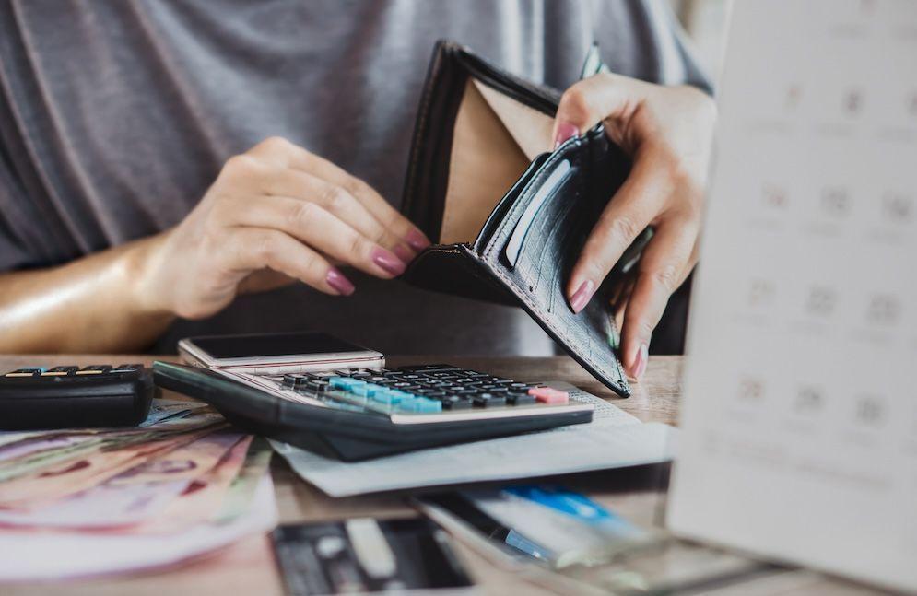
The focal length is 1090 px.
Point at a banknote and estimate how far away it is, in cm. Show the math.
Pixel: (202, 494)
Endpoints: (149, 532), (251, 441)
Size in the image = √((251 - 149)² + (532 - 441)²) = 137 px
True size ≈ 4.5 cm
Distance from the camera = focal length · true size / size in the image = 1090 · 4.5 / 137 = 35.8 cm
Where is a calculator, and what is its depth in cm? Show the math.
Pixel: (363, 398)
Endpoints: (157, 379), (592, 416)
Size in the image = √((592 - 157)² + (416 - 379)²) = 437 px
True size ≈ 16.3 cm
Distance from the camera = focal length · true size / size in the image = 1090 · 16.3 / 437 = 40.7 cm
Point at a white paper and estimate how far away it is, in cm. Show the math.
Pixel: (498, 456)
Endpoints: (304, 478), (672, 431)
Size in the image = √((672 - 304)² + (478 - 431)²) = 371 px
True size ≈ 13.3 cm
Distance from the camera = focal length · true size / size in the image = 1090 · 13.3 / 371 = 39.1 cm
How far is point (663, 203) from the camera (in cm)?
55.4
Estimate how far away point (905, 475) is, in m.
0.311
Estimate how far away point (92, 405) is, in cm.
43.1
